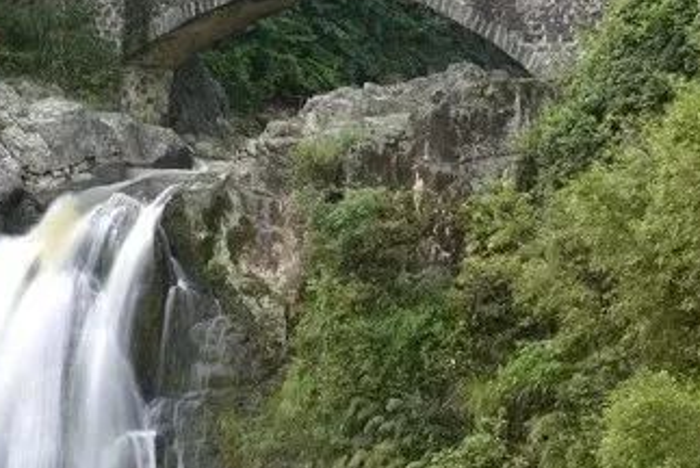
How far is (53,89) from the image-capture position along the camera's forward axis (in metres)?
20.0

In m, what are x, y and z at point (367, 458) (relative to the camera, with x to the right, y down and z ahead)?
(0.14, 1.84, 12.11)

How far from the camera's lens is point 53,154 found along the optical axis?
17.5m

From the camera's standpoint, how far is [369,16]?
29.5 metres

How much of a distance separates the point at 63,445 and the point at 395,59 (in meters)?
17.5

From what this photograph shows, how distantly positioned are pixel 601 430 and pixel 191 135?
45.8 ft

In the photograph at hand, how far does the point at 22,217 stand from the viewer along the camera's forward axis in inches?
635

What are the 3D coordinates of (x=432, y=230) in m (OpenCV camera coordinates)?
(0.73, -0.02, 13.52)

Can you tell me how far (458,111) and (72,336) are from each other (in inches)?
169

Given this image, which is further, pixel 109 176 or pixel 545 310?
pixel 109 176

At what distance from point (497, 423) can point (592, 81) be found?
137 inches

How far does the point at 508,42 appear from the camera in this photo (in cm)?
1927

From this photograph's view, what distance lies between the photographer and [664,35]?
521 inches

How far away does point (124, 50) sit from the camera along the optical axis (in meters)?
21.9

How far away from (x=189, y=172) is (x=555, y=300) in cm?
720

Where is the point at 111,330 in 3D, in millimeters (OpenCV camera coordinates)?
(-2300, 926, 14104)

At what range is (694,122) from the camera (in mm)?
10220

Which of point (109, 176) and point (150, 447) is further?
point (109, 176)

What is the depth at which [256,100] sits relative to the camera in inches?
1052

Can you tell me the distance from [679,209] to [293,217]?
528 centimetres
